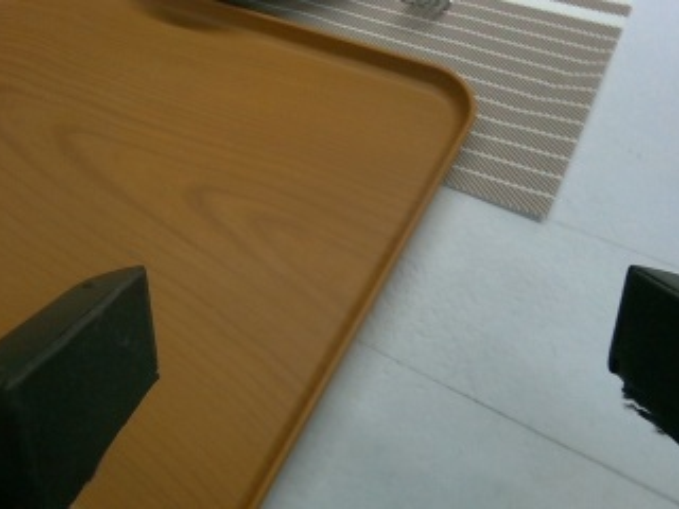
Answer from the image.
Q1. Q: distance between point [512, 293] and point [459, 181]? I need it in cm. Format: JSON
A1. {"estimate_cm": 6.2}

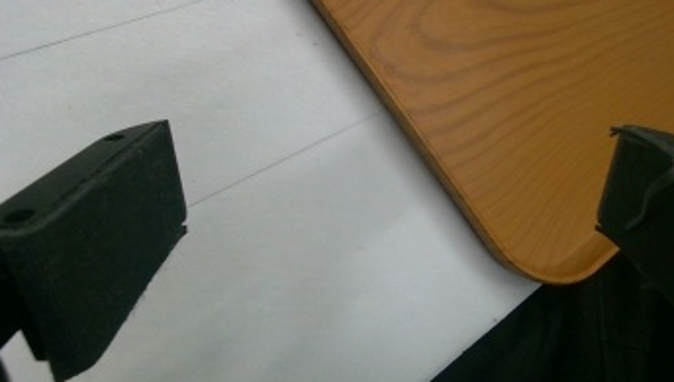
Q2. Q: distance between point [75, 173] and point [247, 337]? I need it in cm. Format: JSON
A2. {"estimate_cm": 10.5}

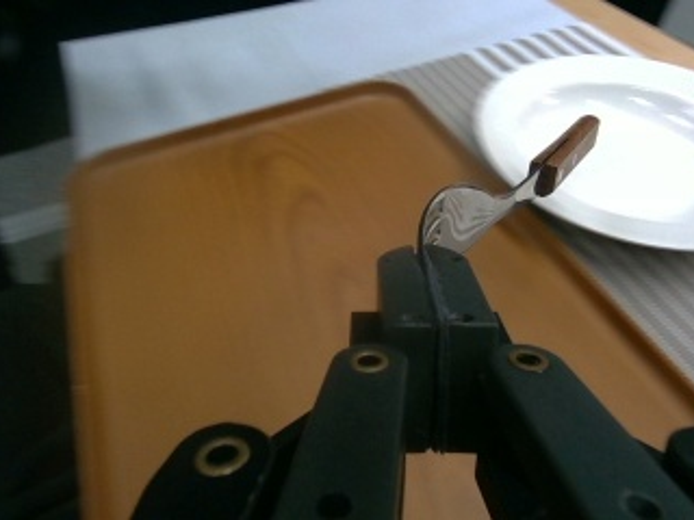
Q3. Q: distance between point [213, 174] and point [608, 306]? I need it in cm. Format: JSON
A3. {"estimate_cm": 26.9}

